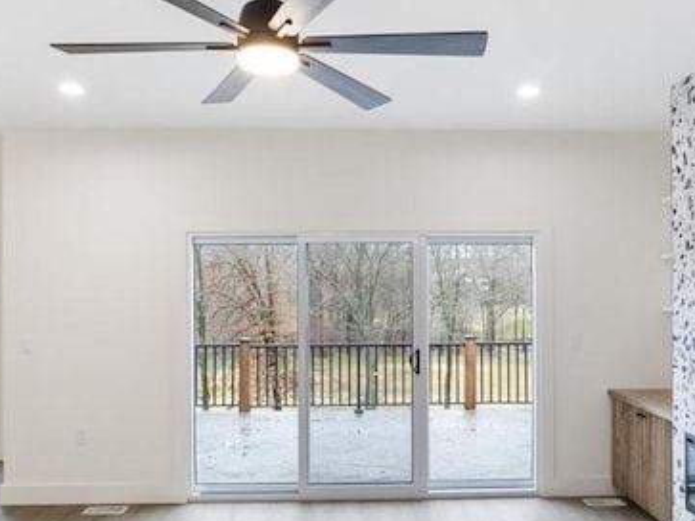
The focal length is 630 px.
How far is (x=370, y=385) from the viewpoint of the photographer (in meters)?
4.78

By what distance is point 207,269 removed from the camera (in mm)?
4936

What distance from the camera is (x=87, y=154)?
4787mm

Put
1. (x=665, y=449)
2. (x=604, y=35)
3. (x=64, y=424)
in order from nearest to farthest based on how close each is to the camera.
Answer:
(x=604, y=35)
(x=665, y=449)
(x=64, y=424)

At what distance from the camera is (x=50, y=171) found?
4.78 meters

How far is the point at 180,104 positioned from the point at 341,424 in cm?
257

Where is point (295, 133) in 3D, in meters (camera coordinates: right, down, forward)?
(-0.38, -0.94, 4.81)

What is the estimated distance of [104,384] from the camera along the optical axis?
4650 mm

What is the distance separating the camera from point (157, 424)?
4.61m

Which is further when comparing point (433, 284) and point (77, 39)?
point (433, 284)

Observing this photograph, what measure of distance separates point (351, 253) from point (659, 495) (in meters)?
2.67

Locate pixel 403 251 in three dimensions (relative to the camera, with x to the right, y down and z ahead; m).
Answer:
(0.43, -0.06, 4.81)

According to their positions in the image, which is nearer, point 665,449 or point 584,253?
point 665,449

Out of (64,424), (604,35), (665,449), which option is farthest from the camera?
(64,424)

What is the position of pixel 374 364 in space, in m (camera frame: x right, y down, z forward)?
(0.21, 0.81, 4.76)

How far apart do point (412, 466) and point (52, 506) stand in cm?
264

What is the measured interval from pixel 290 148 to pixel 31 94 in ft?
5.59

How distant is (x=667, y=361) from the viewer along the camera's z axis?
465 cm

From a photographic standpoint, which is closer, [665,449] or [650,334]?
[665,449]

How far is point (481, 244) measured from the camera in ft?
16.0

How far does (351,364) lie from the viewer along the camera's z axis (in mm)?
4759

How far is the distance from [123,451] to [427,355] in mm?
2373

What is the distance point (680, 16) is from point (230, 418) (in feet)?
14.1
